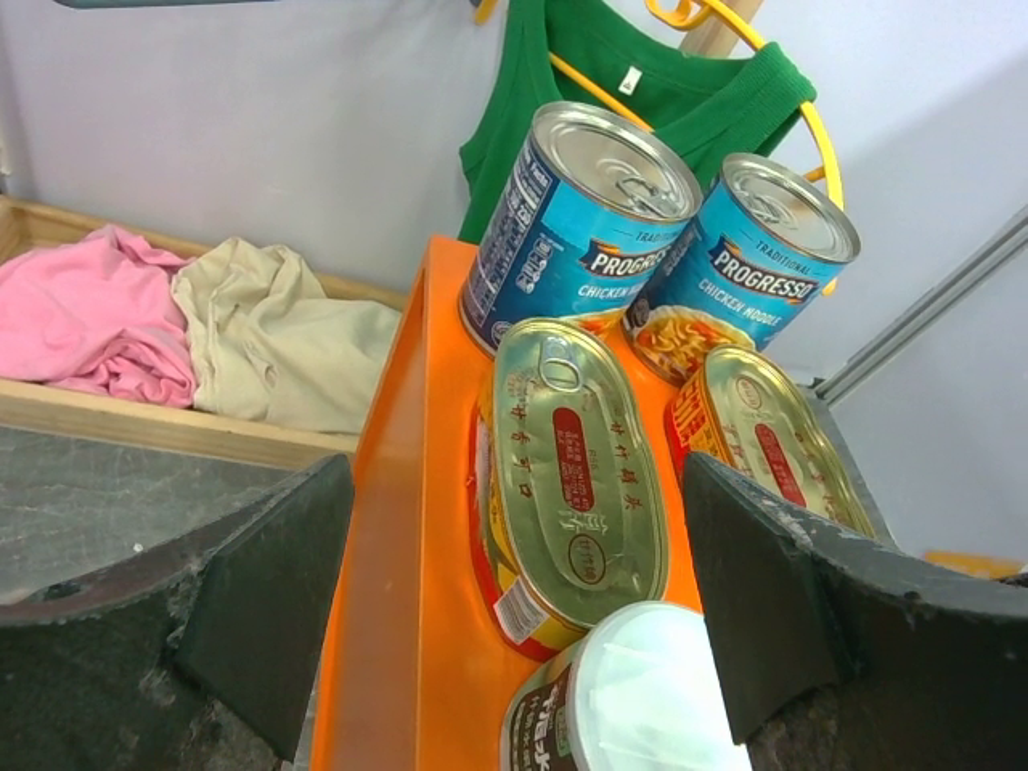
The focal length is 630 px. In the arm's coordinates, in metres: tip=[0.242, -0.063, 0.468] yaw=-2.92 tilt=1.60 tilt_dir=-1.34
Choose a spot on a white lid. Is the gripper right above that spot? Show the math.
White lid: at (644, 699)
Spot straight below the gripper: (398, 635)
Error right in the image ≈ 0.055 m
Error up in the image ≈ -0.037 m
Image right, in the arm's axes = (cos(yaw), sin(yaw)) = (cos(-2.92), sin(-2.92)) = (-0.976, -0.220)
Image up, in the arm's axes = (-sin(yaw), cos(yaw)) = (0.220, -0.976)
Move = error right × image right + error up × image up = 0.055 × (-0.976, -0.220) + (-0.037) × (0.220, -0.976) = (-0.062, 0.024) m
New position = tip + move = (0.242, -0.063) + (-0.062, 0.024) = (0.180, -0.039) m
Distance to move = √((-0.062)² + 0.024²) = 0.066 m
Lined up (within 0.02 m)? 0.066 ≥ 0.02, so no
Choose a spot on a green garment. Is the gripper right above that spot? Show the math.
Green garment: at (712, 108)
Spot straight below the gripper: (398, 635)
Error right in the image ≈ 0.133 m
Error up in the image ≈ 0.300 m
Image right, in the arm's axes = (cos(yaw), sin(yaw)) = (cos(-2.92), sin(-2.92)) = (-0.976, -0.220)
Image up, in the arm's axes = (-sin(yaw), cos(yaw)) = (0.220, -0.976)
Move = error right × image right + error up × image up = 0.133 × (-0.976, -0.220) + 0.300 × (0.220, -0.976) = (-0.064, -0.322) m
New position = tip + move = (0.242, -0.063) + (-0.064, -0.322) = (0.178, -0.385) m
Distance to move = √((-0.064)² + (-0.322)²) = 0.328 m
Lined up (within 0.02 m)? 0.328 ≥ 0.02, so no
